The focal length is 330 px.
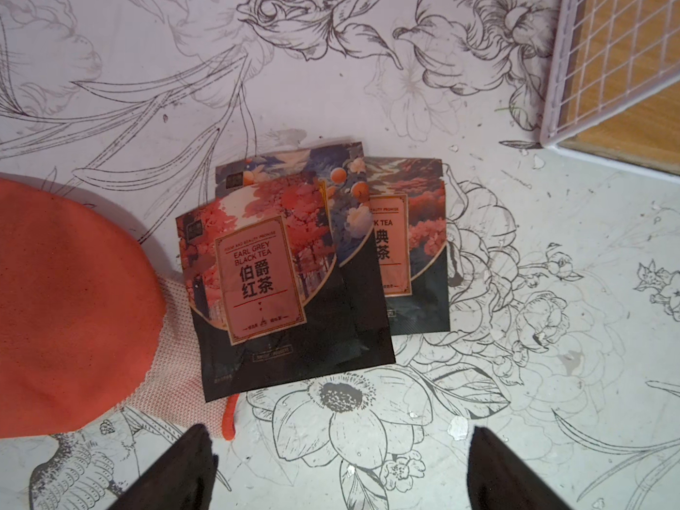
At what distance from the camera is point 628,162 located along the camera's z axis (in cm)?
17.8

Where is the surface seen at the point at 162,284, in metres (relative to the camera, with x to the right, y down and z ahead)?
(-0.090, 0.014, 0.167)

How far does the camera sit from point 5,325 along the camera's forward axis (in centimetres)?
15.5

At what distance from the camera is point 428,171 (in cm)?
17.7

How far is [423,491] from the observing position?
0.568 feet

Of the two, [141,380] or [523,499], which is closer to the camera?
[523,499]

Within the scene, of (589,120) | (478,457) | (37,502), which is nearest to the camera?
(478,457)

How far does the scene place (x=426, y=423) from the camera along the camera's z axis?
0.175 m

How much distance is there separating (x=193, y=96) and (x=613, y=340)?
0.261 meters

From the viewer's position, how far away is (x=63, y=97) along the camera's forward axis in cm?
17.4

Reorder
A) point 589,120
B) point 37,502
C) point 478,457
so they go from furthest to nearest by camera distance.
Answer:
point 37,502, point 589,120, point 478,457

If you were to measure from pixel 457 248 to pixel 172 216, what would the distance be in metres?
0.154

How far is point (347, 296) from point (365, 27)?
0.138m

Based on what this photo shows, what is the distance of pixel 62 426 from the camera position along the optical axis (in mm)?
159

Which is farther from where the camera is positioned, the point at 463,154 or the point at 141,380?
the point at 463,154

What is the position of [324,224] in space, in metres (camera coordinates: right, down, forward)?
(-0.008, -0.013, 0.158)

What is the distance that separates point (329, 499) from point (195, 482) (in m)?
0.114

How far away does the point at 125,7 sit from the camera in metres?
0.177

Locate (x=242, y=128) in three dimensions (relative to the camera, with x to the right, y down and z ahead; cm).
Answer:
(-5.2, -6.4, 17.7)

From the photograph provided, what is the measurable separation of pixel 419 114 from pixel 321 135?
55 millimetres

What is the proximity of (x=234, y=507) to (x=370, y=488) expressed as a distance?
72mm

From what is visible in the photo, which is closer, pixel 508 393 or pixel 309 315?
pixel 309 315

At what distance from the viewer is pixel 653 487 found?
176 millimetres
